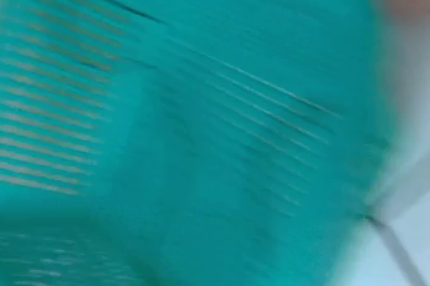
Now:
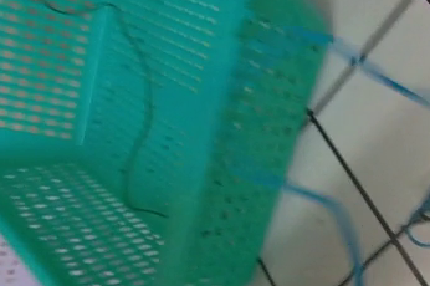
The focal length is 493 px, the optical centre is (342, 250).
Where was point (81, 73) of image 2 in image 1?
[105, 130]
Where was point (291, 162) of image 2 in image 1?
[352, 266]
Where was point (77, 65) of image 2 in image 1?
[102, 121]
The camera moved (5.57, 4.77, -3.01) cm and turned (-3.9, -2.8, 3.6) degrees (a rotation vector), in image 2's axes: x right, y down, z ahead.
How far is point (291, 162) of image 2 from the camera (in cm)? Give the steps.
Match in image 1: (352, 266)
Lens distortion: small
With the camera's turn undone = (352, 266) rotated by (3.9, 2.8, -3.6) degrees = (376, 231)
Parallax in x = 376 - 291 = 85 px
Pixels from centre = 376 - 342 = 34 px
Depth = (focal length · move right - pixels from centre · move ahead) / parallax = (493 · 5.57 - 34 · (-3.01)) / 85 = (2746.01 - (-102.34)) / 85 = 2848.35 / 85 = 33.5 cm
